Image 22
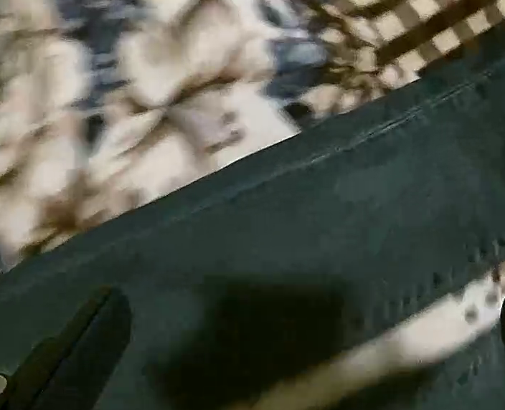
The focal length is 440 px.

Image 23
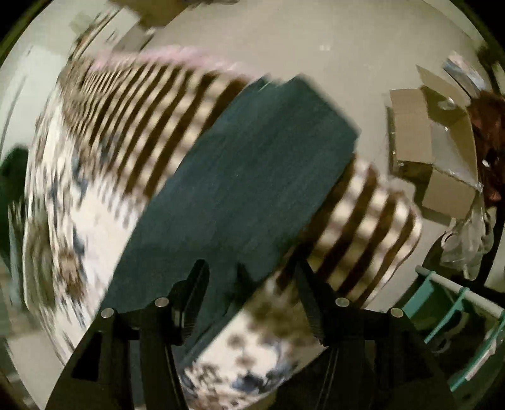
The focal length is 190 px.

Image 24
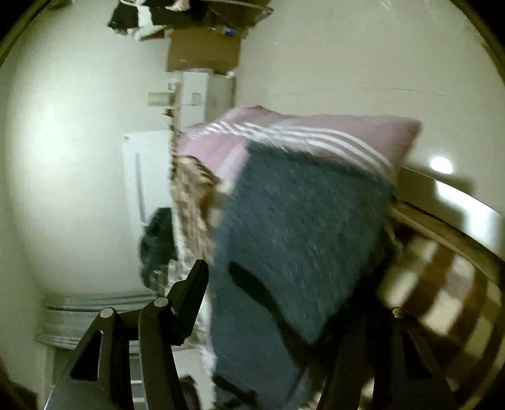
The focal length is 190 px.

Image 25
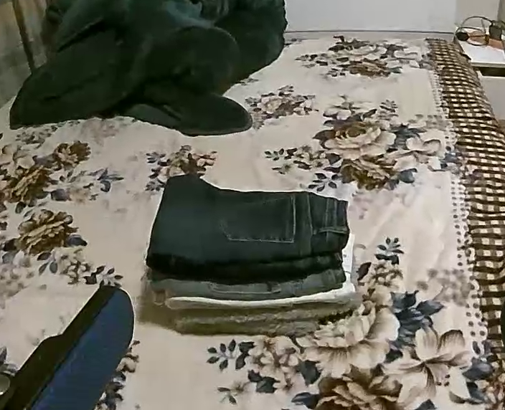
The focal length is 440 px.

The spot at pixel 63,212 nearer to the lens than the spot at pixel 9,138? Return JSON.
{"estimate": true}
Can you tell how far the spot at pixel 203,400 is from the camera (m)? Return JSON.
{"estimate_m": 0.756}
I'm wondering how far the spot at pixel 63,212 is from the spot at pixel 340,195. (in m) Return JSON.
{"estimate_m": 0.758}
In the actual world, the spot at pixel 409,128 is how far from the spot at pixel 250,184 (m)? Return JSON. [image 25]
{"estimate_m": 0.483}
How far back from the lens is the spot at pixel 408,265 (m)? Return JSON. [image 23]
{"estimate_m": 0.424}
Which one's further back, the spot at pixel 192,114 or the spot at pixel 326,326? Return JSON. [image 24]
{"estimate": "spot at pixel 192,114"}
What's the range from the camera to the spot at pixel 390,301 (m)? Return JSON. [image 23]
{"estimate_m": 0.437}
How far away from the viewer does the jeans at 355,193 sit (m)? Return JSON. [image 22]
{"estimate_m": 0.329}
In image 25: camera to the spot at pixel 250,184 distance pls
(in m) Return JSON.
{"estimate_m": 1.141}
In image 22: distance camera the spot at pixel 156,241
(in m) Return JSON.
{"estimate_m": 0.352}
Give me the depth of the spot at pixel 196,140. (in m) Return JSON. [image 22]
{"estimate_m": 0.347}
